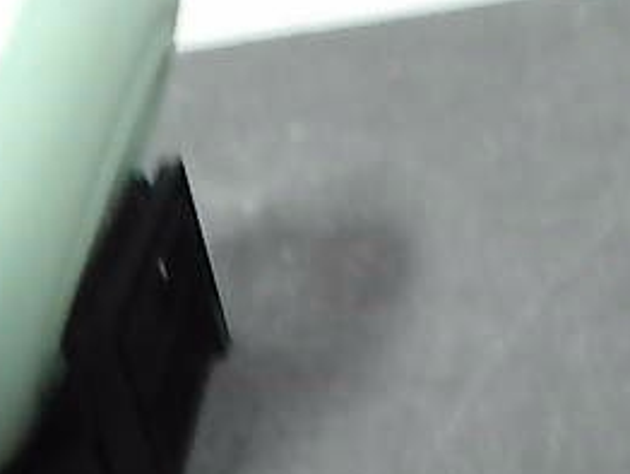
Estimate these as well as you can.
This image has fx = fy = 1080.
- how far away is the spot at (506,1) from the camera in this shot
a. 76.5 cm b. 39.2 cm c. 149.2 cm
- a
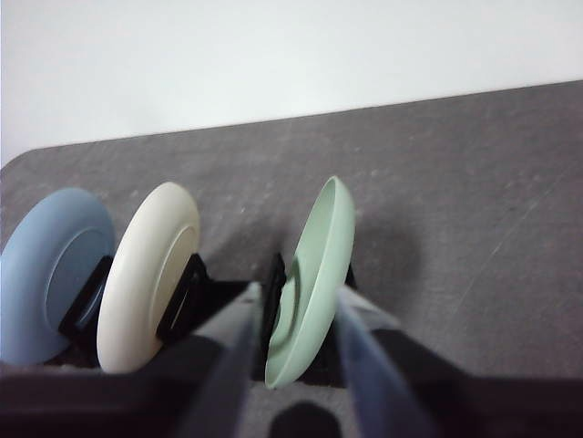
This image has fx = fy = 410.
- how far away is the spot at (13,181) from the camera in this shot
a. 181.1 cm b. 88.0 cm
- b
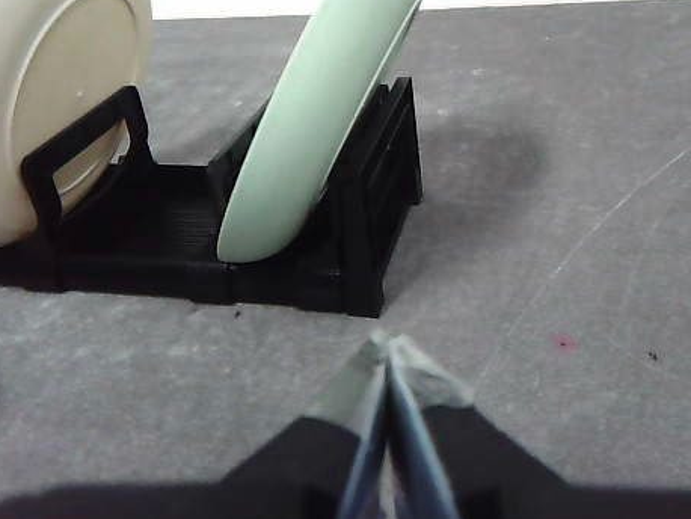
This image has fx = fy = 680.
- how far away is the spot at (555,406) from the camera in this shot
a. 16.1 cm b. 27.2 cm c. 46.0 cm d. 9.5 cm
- b
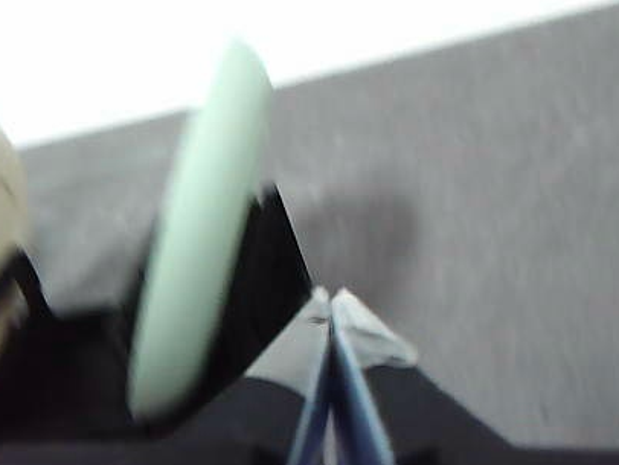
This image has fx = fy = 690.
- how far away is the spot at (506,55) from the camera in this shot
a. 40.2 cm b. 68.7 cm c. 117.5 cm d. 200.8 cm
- b
